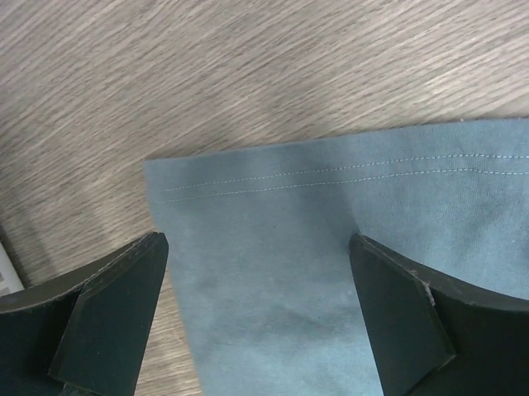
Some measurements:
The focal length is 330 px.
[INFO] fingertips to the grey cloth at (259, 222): 1.6 centimetres.
